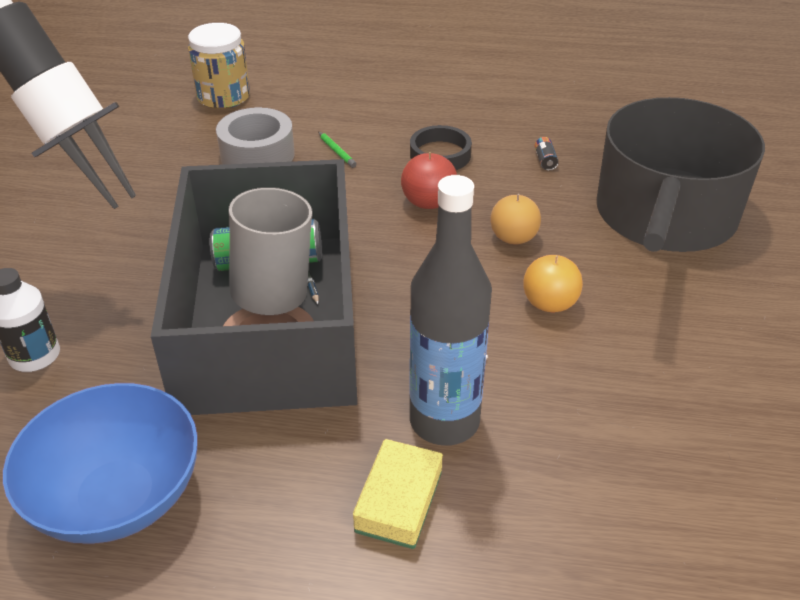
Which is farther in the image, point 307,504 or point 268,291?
point 268,291

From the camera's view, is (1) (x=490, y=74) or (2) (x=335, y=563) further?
(1) (x=490, y=74)

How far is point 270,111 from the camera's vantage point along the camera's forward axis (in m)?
1.338

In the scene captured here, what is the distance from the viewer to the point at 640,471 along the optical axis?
905 mm

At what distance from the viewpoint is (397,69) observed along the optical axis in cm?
153.4

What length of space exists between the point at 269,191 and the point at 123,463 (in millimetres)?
333

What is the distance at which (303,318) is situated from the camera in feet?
3.393

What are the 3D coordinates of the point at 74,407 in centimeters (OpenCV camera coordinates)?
(-33.0, 10.9, 90.6)

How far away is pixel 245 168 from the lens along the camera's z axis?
1.099 m

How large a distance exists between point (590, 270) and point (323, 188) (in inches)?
13.97

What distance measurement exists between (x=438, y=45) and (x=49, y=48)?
810 mm

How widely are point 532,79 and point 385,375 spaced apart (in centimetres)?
72.1

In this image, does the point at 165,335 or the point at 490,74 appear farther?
the point at 490,74

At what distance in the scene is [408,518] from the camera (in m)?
0.826

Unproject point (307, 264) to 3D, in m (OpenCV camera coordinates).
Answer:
(-0.105, -0.040, 1.011)

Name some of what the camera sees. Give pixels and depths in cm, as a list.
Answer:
- bottle (449, 325): 81.4 cm
- bowl (101, 463): 90.8 cm

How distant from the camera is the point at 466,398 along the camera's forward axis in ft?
2.912

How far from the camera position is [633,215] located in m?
1.158
